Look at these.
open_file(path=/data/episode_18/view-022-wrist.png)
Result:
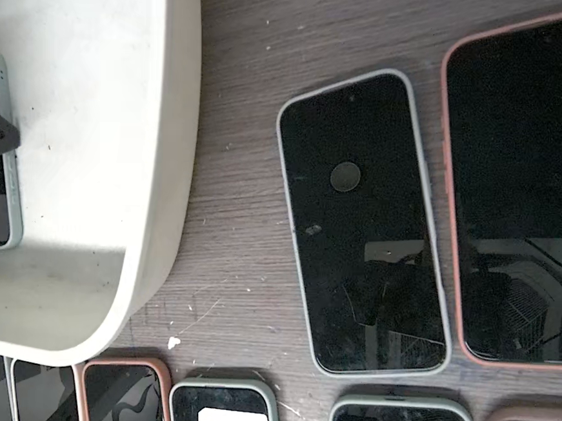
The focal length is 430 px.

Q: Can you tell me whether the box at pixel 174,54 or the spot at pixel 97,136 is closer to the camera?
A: The box at pixel 174,54
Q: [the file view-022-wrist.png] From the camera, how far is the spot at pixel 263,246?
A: Approx. 26.7 cm
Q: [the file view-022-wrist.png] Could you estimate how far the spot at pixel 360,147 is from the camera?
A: Approx. 23.9 cm
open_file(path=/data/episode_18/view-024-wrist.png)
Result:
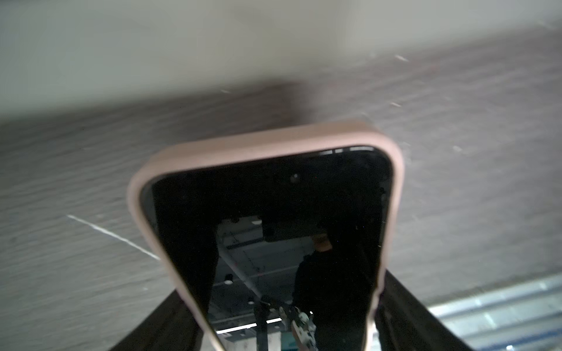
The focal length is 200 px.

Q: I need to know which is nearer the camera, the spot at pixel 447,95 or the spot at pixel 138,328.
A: The spot at pixel 138,328
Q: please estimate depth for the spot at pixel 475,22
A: Approx. 8.6 cm
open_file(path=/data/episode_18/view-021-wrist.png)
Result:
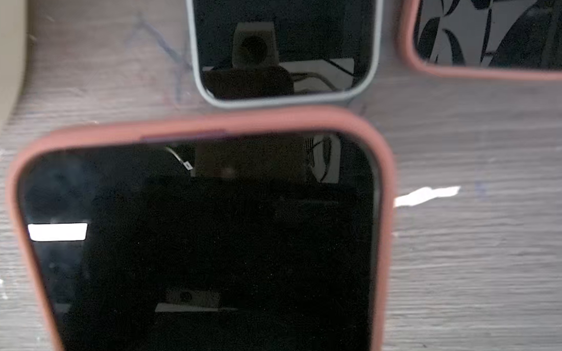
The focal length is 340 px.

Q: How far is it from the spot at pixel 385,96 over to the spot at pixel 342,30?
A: Approx. 3.2 cm
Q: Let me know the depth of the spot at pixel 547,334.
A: Approx. 18.8 cm
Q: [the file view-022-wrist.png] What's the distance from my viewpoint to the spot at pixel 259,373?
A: Approx. 26.8 cm
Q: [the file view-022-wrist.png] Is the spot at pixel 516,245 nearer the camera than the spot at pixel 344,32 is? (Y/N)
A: Y
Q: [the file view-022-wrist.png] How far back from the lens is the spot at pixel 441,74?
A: Approx. 23.1 cm
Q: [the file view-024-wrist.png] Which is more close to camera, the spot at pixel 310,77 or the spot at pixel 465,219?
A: The spot at pixel 310,77
